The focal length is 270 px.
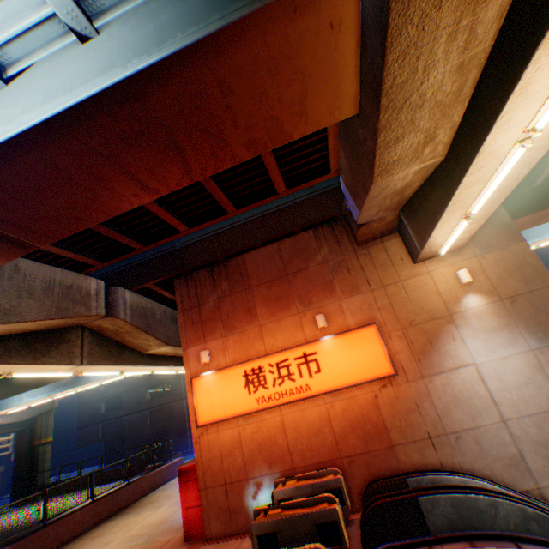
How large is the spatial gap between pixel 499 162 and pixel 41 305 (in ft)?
38.7

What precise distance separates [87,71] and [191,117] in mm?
1450

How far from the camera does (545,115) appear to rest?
391 cm

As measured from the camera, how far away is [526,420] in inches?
286

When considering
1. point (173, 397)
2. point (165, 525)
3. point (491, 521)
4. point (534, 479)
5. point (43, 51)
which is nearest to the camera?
point (43, 51)

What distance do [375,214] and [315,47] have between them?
525 cm

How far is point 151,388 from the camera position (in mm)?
37875

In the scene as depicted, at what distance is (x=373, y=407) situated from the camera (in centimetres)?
827

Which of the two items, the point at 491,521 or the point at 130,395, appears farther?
the point at 130,395

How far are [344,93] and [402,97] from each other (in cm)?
105

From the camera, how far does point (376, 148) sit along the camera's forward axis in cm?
470

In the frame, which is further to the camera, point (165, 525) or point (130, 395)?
point (130, 395)

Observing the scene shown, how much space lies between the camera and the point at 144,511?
1280cm

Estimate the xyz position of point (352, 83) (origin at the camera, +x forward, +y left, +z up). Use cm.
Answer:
(443, -127, 308)

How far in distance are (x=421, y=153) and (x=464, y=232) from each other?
151 inches

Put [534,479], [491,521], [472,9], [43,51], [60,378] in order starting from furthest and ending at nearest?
[60,378]
[534,479]
[491,521]
[43,51]
[472,9]

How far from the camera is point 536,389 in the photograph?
7.41 meters

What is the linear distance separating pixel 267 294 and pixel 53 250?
6.90 metres

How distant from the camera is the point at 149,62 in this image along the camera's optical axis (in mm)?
3508

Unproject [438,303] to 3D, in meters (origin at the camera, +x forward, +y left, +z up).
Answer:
(8.70, -5.20, -0.91)

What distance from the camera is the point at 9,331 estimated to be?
26.5ft

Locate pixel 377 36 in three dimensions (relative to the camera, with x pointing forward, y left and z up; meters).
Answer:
(3.26, -1.23, 2.83)
